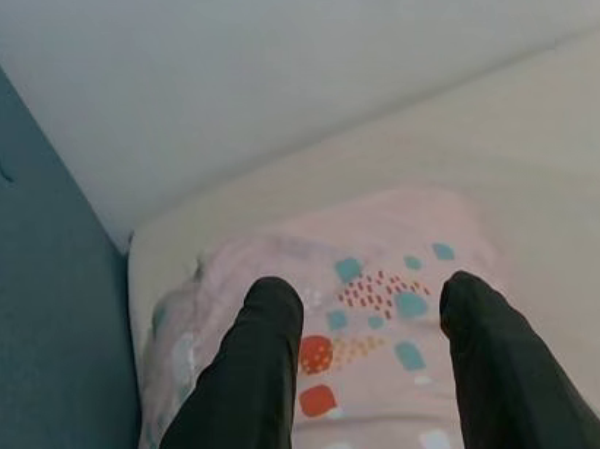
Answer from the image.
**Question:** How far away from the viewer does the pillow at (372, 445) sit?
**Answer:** Around 38.1 centimeters

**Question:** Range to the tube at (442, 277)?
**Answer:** No tube in view

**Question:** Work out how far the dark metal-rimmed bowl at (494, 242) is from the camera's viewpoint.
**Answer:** Dark metal-rimmed bowl not found

